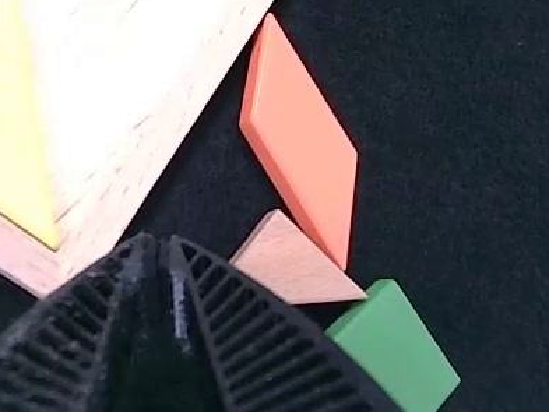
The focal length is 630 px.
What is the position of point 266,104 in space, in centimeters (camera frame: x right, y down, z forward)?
(-0.2, -2.8, 17.5)

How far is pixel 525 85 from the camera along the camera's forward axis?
0.233 m

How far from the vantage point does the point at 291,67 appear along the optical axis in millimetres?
184

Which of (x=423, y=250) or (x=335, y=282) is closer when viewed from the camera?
(x=335, y=282)

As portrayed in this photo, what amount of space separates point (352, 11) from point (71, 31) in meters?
0.092

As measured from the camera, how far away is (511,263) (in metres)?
0.215

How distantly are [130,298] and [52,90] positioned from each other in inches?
2.58

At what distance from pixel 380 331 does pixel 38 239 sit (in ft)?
0.298

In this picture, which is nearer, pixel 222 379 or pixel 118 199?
pixel 222 379

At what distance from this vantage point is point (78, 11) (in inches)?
6.35

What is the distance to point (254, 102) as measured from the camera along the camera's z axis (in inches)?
6.82

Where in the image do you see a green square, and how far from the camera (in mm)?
(398, 349), 175 mm

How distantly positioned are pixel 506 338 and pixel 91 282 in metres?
0.142

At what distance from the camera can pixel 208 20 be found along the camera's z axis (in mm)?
178

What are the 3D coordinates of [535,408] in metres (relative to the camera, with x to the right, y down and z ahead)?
(0.079, 0.062, 0.208)

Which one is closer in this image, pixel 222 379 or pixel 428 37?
pixel 222 379

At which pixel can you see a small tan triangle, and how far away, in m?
[294,266], 0.167 m

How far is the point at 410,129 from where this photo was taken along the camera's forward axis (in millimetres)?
206

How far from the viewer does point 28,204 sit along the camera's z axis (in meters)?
0.143

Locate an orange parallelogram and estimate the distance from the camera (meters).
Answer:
(301, 138), 0.180 meters
